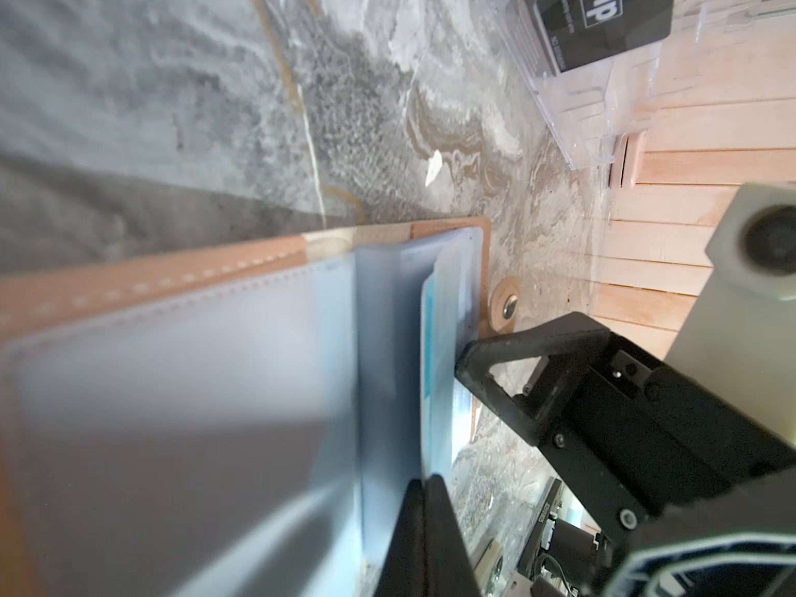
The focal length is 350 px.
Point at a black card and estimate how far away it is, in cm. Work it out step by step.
Location: (597, 18)
Opposite edges: (538, 25), (670, 25)
Size in the image = 670 − 538 = 132 px
Actual size ≈ 5.9 cm
Depth = focal length × actual size / size in the image = 350 × 5.9 / 132 = 15.6 cm
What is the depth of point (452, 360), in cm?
12.7
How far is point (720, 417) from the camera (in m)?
0.118
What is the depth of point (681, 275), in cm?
62.8
